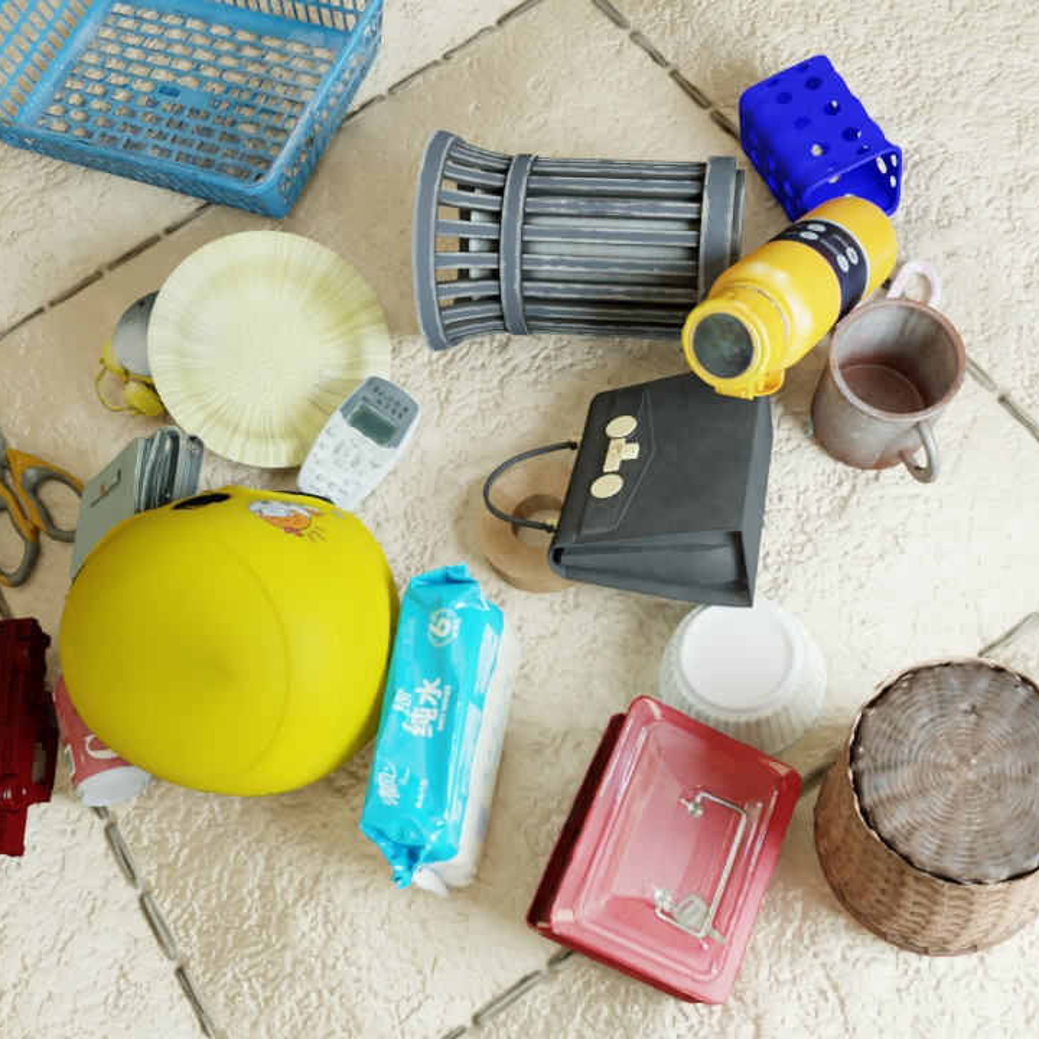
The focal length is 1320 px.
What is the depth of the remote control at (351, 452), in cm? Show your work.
Opposite edges: (397, 386), (322, 497)
Real span across the view ≈ 10.3 cm
Apparent span = √((397 - 322)² + (497 - 386)²) = 134 px
Depth = focal length · real span / apparent span = 1320 · 10.3 / 134 = 101.5 cm
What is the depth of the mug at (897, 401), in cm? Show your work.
Opposite edges: (908, 297), (863, 470)
Real span across the view ≈ 12.4 cm
Apparent span = √((908 - 863)² + (470 - 297)²) = 179 px
Depth = focal length · real span / apparent span = 1320 · 12.4 / 179 = 91.4 cm
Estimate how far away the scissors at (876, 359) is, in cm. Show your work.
Opposite edges: (910, 260), (909, 457)
Real span across the view ≈ 14.9 cm
Apparent span = √((910 - 909)² + (457 - 260)²) = 197 px
Depth = focal length · real span / apparent span = 1320 · 14.9 / 197 = 99.8 cm
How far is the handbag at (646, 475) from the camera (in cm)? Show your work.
Opposite edges: (688, 372), (690, 603)
Real span across the view ≈ 16.2 cm
Apparent span = √((690 - 688)² + (603 - 372)²) = 231 px
Depth = focal length · real span / apparent span = 1320 · 16.2 / 231 = 92.6 cm
